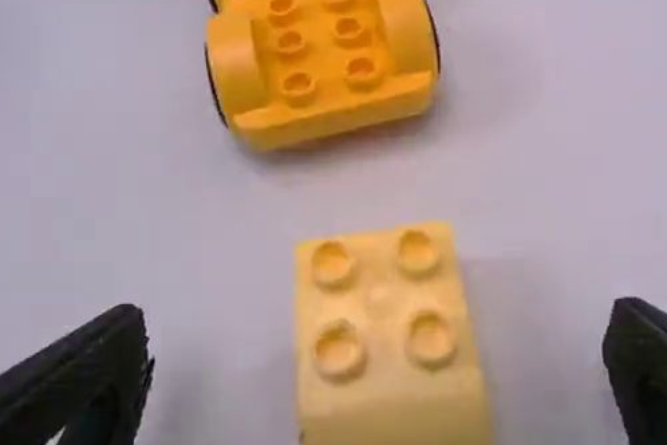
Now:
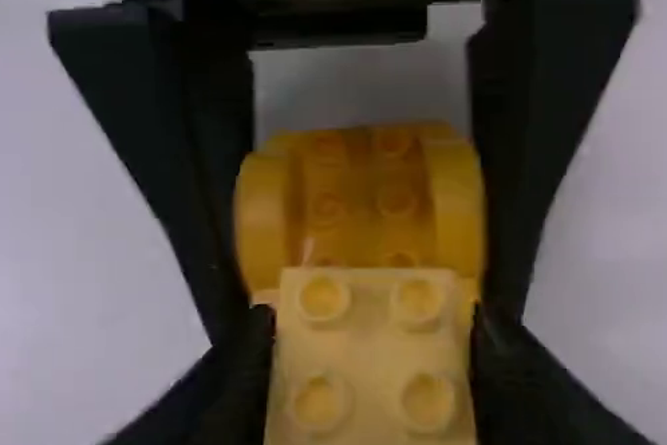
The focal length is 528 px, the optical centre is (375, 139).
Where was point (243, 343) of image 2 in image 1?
on the gripper
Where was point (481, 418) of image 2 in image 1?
on the gripper
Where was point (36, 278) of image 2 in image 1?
[46, 80]
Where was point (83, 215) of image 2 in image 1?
[76, 39]
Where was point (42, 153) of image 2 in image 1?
[30, 15]
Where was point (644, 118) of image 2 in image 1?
out of view
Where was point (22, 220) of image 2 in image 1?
[24, 53]
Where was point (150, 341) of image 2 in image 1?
[151, 89]
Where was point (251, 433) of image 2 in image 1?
on the gripper
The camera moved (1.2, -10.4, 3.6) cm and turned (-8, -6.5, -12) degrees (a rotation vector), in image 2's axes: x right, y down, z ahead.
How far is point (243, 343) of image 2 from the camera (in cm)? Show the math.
Match in image 1: it moves with the camera, so can't triangulate
Depth ≈ 7.5 cm
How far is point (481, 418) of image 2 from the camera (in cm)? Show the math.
Match in image 1: it moves with the camera, so can't triangulate
Depth ≈ 8.7 cm
